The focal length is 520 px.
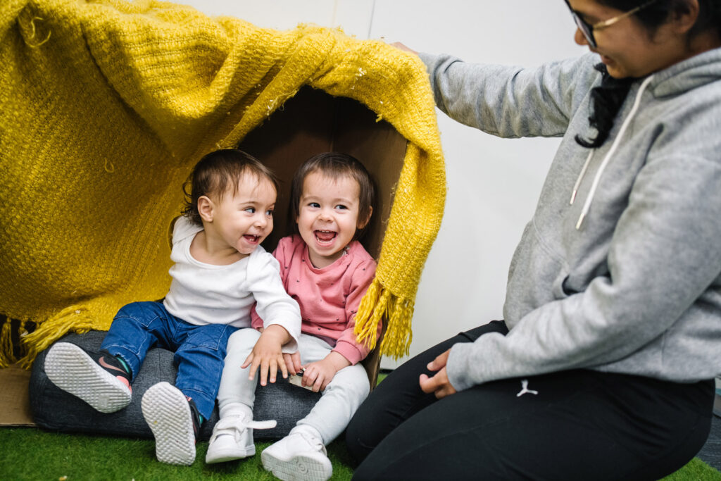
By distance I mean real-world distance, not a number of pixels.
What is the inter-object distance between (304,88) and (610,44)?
83 cm

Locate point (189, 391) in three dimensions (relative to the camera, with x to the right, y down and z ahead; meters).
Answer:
(-0.32, 0.28, 0.97)

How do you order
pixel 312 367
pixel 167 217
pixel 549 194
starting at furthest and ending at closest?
1. pixel 167 217
2. pixel 312 367
3. pixel 549 194

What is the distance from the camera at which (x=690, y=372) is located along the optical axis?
0.67 meters

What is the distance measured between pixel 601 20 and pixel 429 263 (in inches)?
34.5

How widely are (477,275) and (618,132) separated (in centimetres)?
79

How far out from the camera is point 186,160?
4.05 ft

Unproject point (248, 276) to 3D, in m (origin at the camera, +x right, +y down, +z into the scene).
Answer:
(-0.24, 0.08, 1.13)

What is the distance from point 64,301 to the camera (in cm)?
111

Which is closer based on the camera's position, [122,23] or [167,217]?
[122,23]

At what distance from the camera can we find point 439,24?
1318mm

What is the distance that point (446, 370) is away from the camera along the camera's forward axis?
0.80 metres

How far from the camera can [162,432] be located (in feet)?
2.87

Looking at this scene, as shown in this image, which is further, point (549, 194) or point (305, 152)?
point (305, 152)

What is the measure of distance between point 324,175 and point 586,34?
2.08 feet

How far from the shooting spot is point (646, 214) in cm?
60

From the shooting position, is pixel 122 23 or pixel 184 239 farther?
pixel 184 239

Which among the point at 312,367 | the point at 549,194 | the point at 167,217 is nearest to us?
the point at 549,194

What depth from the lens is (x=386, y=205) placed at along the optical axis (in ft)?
3.81

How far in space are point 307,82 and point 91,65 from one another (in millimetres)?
395

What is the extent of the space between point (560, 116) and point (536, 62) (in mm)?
541

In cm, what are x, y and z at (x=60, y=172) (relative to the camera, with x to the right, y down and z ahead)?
(-58, -13, 101)

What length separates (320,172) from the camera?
119 centimetres
